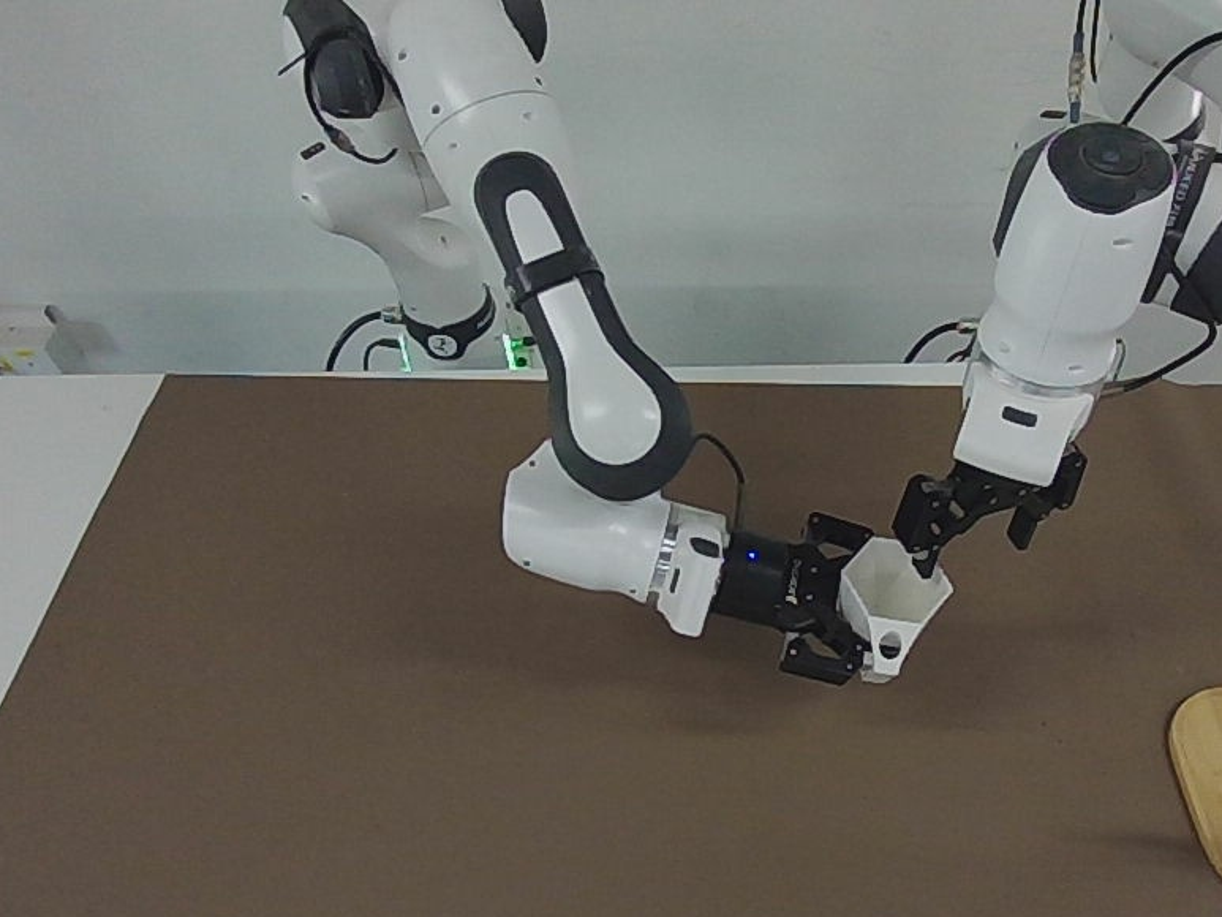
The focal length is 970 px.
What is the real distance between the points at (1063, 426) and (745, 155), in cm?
124.3
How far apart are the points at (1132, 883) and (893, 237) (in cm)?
130.4
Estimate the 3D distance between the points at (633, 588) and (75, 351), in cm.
174.2
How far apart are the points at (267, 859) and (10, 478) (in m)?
0.61
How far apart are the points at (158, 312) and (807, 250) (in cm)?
125.6
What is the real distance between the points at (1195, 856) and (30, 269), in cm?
211.5
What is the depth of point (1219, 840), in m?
0.89
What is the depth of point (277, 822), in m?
0.90
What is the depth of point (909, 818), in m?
0.91
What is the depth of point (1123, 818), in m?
0.91
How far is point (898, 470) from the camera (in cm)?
117.0
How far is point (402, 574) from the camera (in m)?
1.06
